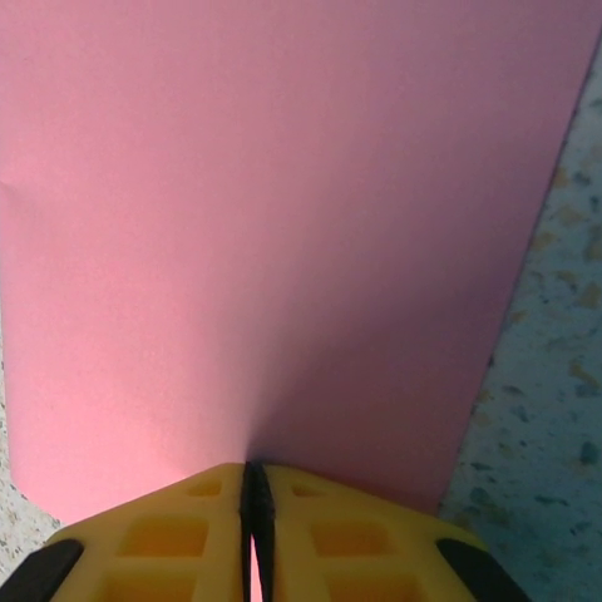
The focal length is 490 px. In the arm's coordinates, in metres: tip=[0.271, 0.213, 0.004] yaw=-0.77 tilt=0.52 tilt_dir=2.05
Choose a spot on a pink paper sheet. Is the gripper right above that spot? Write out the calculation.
Pink paper sheet: pixel (267, 206)
Spot straight below the gripper: (258, 488)
Gap right in the image ≈ 0.003 m
Gap up in the image ≈ 0.053 m
Image right, in the arm's axes = (cos(yaw), sin(yaw)) = (cos(-0.77), sin(-0.77)) = (0.718, -0.696)
Image up, in the arm's axes = (-sin(yaw), cos(yaw)) = (0.696, 0.718)
Move = gap right × image right + gap up × image up = 0.003 × (0.718, -0.696) + 0.053 × (0.696, 0.718) = (0.039, 0.036) m
Goal = tip + move = (0.271, 0.213) + (0.039, 0.036) = (0.310, 0.249) m
Distance to move = √(0.039² + 0.036²) = 0.053 m
Lined up (within 0.02 m)? 0.053 ≥ 0.02, so no
